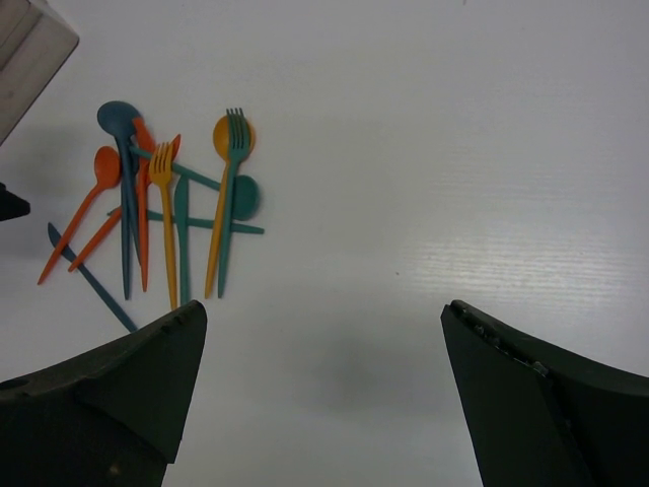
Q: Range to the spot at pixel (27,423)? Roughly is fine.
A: 0.06 m
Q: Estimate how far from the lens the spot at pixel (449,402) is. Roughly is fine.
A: 0.31 m
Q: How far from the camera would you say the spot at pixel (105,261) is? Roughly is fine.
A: 0.42 m
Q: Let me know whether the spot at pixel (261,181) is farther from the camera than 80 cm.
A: No
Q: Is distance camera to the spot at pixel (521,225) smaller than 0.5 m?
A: Yes
